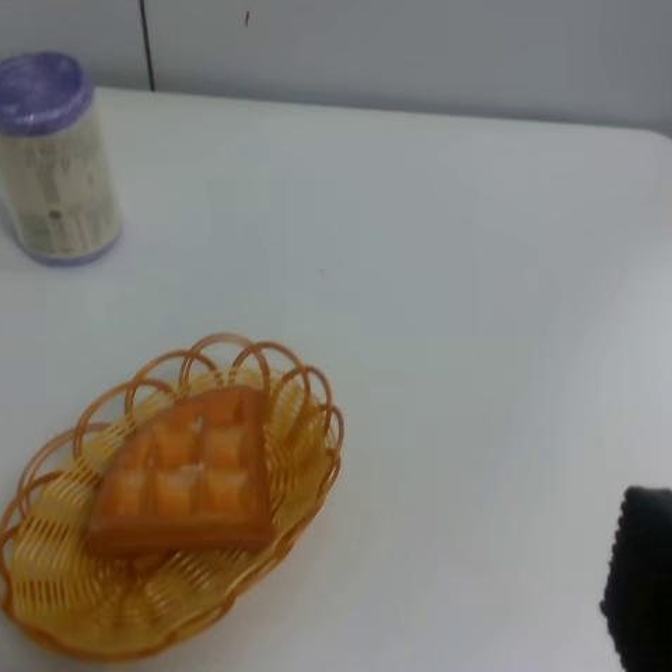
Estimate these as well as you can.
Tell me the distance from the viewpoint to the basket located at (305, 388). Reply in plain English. The basket lies at roughly 422 mm from the camera.
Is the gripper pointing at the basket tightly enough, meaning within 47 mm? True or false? false
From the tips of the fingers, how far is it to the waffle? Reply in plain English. Measured from the fingertips, the waffle is 266 mm away.
